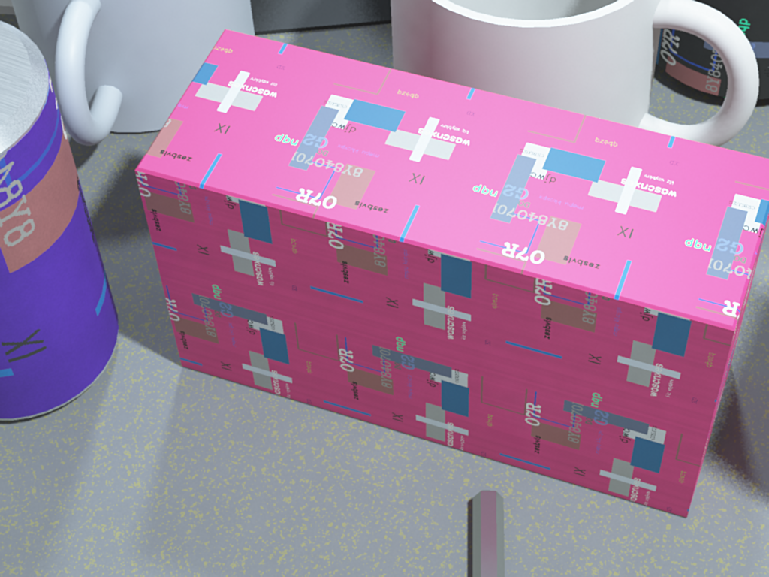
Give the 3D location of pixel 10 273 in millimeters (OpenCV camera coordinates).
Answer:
(-107, -4, 432)

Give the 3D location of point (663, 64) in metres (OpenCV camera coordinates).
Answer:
(0.105, -0.084, 0.566)

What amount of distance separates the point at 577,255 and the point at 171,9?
19.8 cm

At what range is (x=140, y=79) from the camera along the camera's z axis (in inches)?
21.42

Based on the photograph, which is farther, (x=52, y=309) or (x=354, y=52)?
(x=354, y=52)

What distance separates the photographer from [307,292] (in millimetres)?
440

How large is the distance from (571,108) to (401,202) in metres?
0.10

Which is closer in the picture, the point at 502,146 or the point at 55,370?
the point at 502,146

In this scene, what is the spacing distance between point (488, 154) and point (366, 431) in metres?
0.11

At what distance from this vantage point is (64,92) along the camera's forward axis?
0.50 m

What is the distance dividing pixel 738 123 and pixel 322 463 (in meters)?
0.18

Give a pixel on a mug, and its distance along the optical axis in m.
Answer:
(125, 56), 0.535 m

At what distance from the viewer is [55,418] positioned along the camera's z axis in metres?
0.49

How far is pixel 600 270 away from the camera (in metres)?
0.40

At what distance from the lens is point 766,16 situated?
525mm

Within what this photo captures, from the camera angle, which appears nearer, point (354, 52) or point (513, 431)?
point (513, 431)

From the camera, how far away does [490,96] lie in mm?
436

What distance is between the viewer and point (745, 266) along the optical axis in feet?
1.29
